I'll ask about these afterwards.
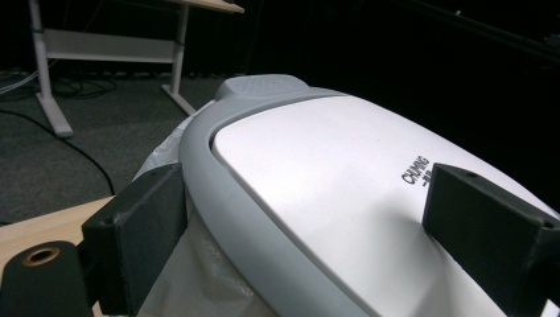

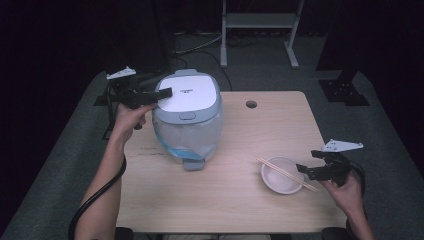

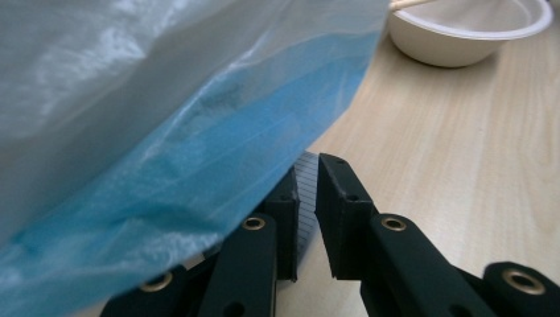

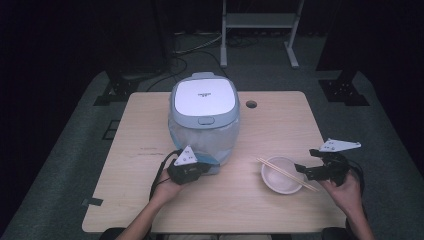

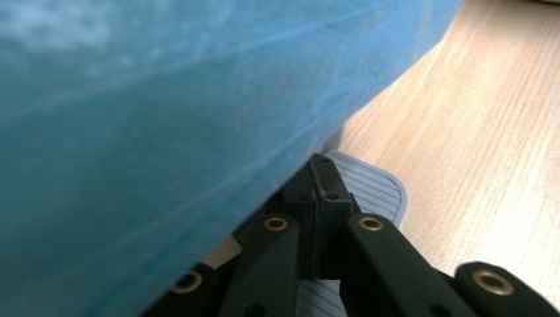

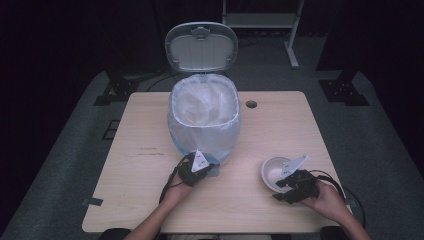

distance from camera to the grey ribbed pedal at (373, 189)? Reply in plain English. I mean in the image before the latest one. The camera is 0.12 m from the grey ribbed pedal at (373, 189).
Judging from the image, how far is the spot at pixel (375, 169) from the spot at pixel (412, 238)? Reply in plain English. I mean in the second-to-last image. Approximately 0.03 m.
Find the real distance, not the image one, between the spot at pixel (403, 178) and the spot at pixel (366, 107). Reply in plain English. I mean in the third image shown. Close to 0.07 m.
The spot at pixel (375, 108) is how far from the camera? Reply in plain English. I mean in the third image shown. Looks like 0.21 m.
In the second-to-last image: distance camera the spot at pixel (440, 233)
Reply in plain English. 0.11 m, roughly.
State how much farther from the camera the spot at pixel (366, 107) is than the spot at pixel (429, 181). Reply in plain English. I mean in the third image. Approximately 0.04 m.
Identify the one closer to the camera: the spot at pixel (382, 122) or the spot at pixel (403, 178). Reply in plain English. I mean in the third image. It's the spot at pixel (403, 178).
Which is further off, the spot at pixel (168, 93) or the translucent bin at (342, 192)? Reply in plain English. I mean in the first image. The farther one is the spot at pixel (168, 93).
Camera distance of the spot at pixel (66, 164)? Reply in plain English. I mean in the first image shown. Looks like 1.31 m.
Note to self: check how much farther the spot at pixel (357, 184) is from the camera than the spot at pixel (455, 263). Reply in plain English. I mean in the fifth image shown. 0.02 m more distance.
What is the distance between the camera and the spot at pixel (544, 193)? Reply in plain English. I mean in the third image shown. Depth: 0.17 m.
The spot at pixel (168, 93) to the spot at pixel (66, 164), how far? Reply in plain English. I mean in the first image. ~0.95 m
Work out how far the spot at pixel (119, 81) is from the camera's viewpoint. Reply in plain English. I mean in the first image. I'd say 2.06 m.
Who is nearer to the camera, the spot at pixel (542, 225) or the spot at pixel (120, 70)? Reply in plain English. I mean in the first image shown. Looks like the spot at pixel (542, 225).
